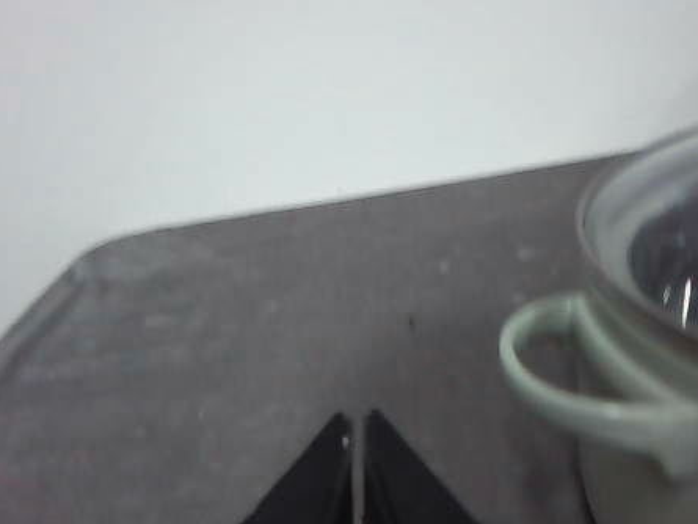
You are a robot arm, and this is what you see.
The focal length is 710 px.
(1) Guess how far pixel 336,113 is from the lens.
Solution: 74.6 cm
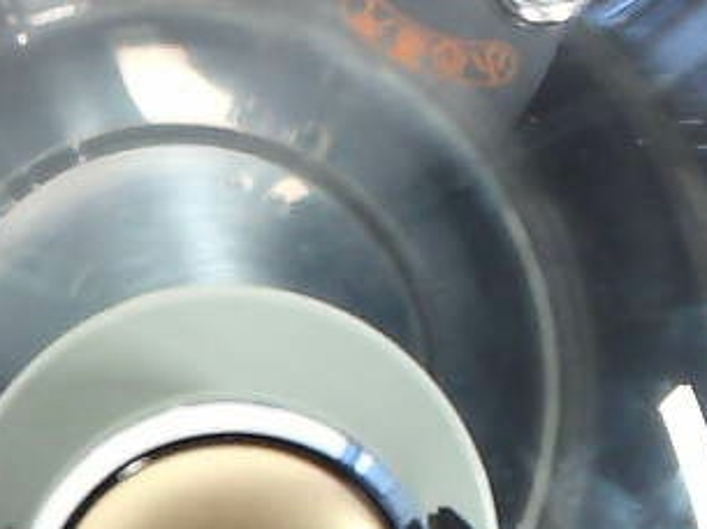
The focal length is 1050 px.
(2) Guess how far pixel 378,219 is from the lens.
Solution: 28.0 cm
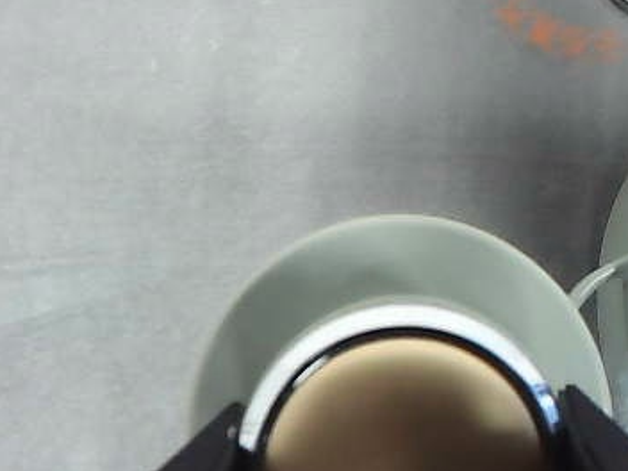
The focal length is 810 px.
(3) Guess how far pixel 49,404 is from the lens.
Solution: 45.8 cm
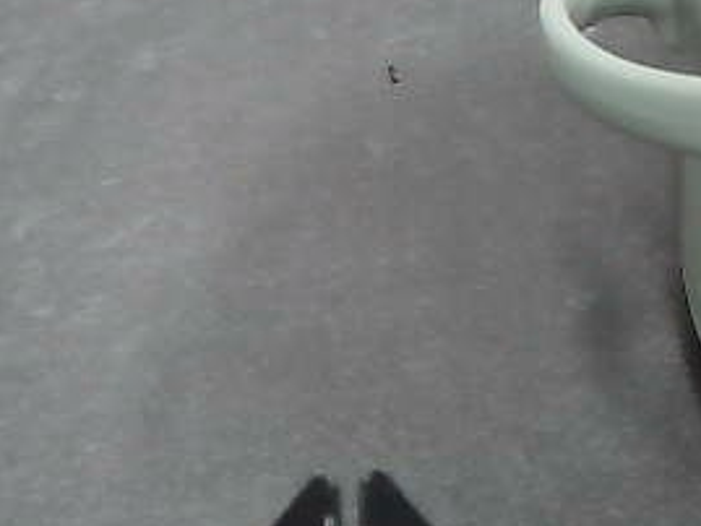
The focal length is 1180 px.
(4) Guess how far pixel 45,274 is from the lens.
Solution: 40.4 cm
